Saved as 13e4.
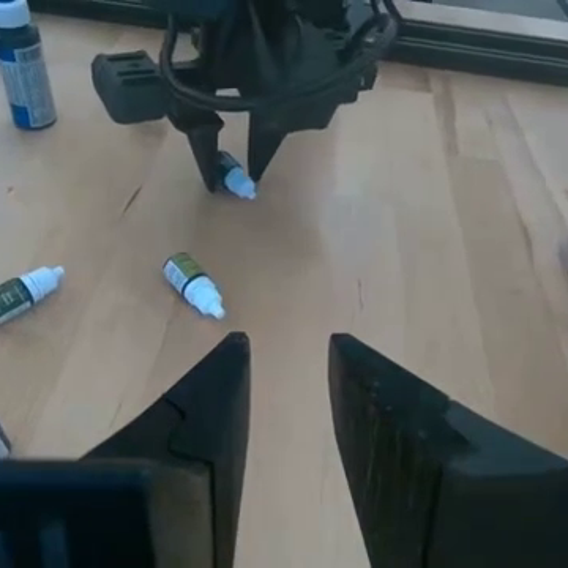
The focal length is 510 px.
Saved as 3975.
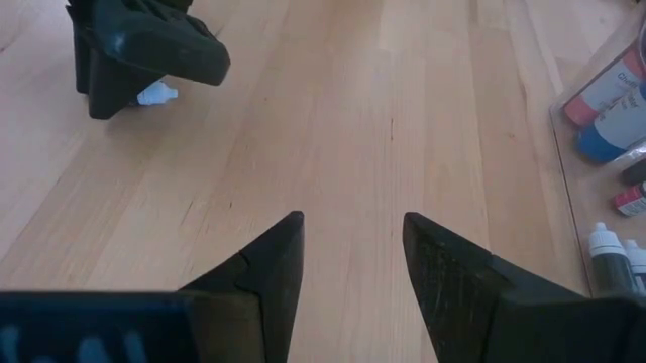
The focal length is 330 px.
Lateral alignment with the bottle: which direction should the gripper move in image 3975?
right
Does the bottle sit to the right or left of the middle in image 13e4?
left
